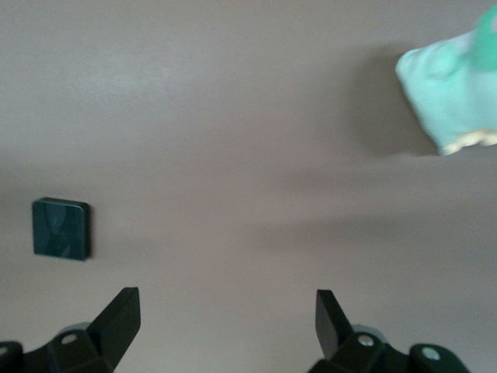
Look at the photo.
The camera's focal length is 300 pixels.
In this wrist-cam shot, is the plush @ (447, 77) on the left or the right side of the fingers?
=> right
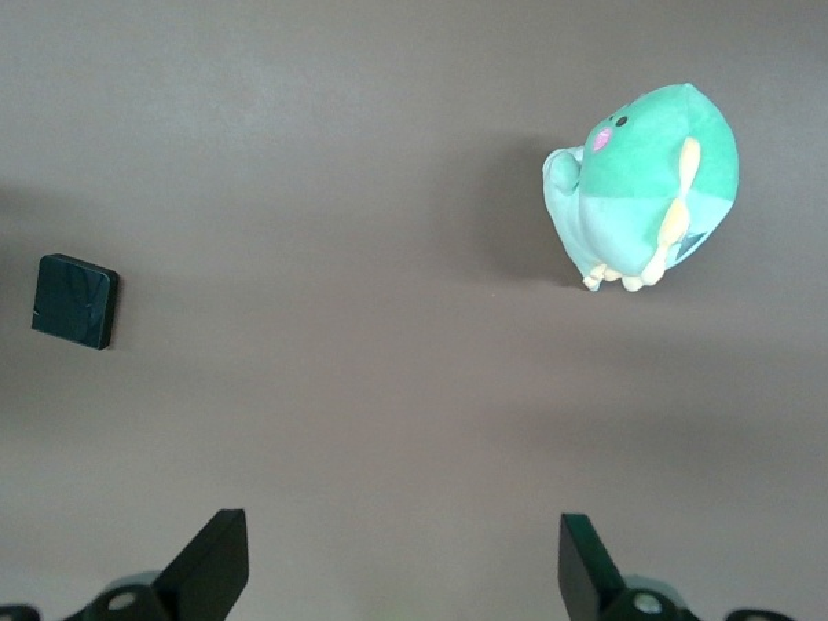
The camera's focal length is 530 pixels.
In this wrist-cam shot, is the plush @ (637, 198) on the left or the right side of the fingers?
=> right
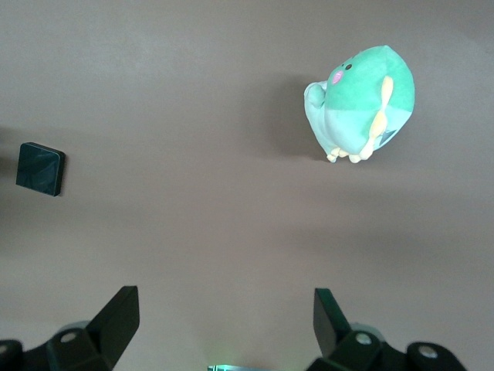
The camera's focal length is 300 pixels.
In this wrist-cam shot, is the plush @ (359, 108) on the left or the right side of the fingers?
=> right
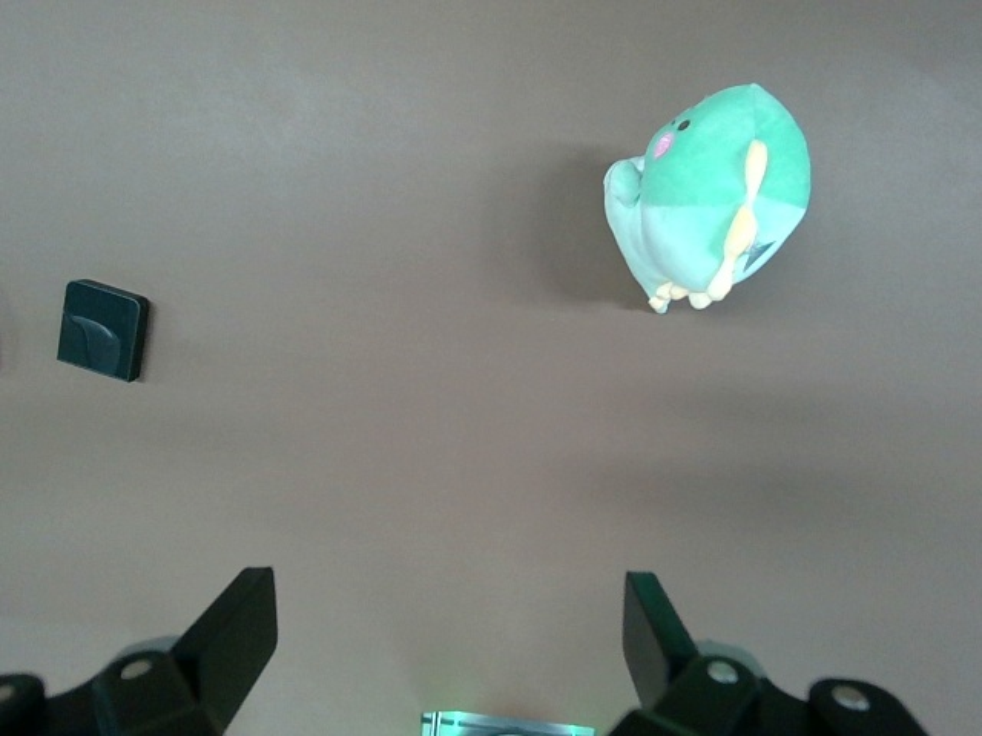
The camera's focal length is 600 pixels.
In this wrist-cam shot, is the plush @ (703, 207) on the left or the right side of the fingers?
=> right
